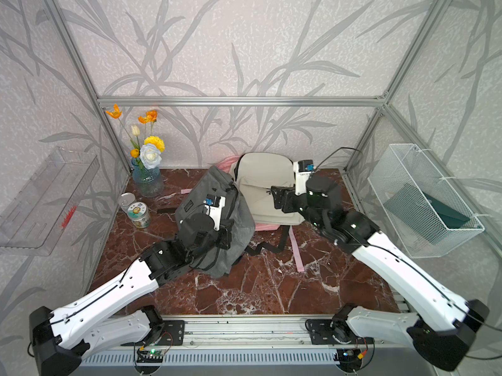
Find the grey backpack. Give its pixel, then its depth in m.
(221, 262), 0.721 m
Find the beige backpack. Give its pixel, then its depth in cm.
(257, 176), 109.6 cm
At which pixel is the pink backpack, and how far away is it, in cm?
(227, 164), 118.6 cm
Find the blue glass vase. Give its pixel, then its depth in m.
(148, 182), 1.043 m
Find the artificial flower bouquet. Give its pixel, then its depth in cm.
(148, 153), 81.7 cm
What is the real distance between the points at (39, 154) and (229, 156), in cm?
77.9
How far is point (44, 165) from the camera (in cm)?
71.4
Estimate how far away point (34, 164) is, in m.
0.682
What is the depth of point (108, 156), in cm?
109.0
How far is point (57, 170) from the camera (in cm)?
77.9
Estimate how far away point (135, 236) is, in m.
0.981
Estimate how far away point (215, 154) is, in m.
1.208
